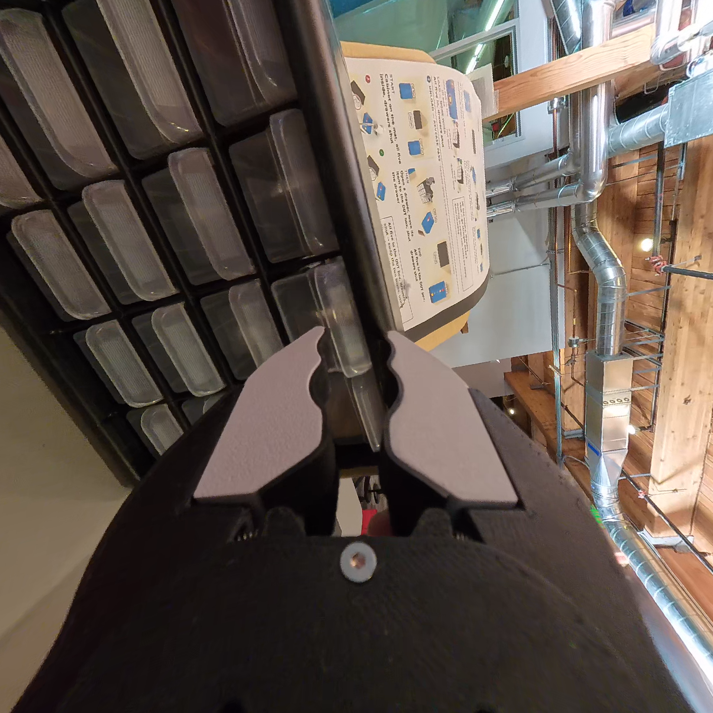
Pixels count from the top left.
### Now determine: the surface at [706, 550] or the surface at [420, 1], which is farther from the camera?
the surface at [420, 1]

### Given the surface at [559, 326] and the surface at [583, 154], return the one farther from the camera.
the surface at [559, 326]

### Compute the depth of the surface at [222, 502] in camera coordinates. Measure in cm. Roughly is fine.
around 6 centimeters

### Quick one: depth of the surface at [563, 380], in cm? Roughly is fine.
around 484 centimeters

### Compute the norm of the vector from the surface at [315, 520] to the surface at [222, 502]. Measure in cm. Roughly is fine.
around 19 centimeters

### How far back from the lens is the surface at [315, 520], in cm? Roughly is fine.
around 22 centimeters

